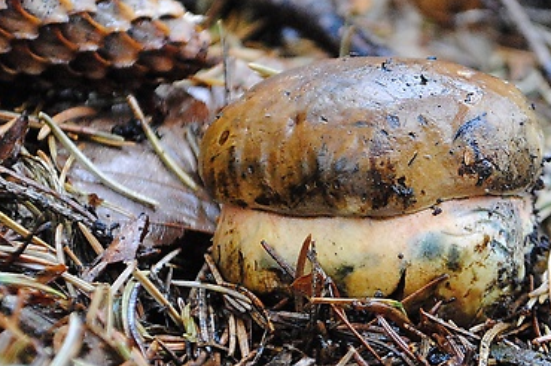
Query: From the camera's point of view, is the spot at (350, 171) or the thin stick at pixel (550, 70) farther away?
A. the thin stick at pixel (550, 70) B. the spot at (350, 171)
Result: A
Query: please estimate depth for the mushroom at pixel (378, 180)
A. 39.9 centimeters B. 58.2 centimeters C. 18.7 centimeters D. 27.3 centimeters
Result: C
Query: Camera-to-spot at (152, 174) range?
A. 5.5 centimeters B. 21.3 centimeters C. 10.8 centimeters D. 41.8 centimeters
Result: B
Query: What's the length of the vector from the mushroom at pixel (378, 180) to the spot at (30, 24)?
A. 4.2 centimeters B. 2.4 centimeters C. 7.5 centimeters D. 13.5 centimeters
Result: C
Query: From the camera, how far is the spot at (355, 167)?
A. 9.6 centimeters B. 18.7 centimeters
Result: B
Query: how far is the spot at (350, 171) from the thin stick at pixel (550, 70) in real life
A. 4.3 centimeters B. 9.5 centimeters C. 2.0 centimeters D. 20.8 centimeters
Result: B
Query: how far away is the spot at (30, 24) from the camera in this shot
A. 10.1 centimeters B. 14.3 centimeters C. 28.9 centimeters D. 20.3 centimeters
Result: D
